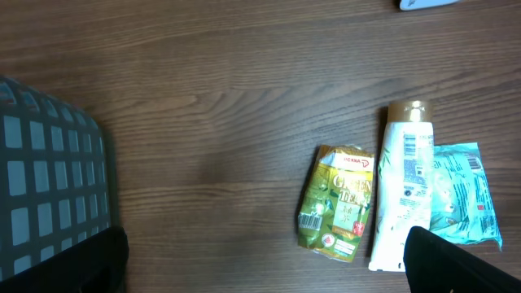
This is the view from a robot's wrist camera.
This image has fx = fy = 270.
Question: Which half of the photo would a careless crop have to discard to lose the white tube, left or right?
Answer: right

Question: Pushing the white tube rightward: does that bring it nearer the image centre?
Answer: no

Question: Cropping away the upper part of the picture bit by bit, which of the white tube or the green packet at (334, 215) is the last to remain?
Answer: the green packet

